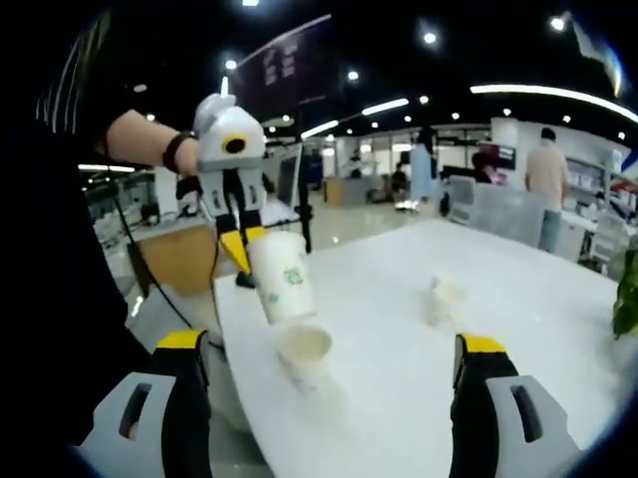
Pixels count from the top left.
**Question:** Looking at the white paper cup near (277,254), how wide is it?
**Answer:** Looks like 53 millimetres.

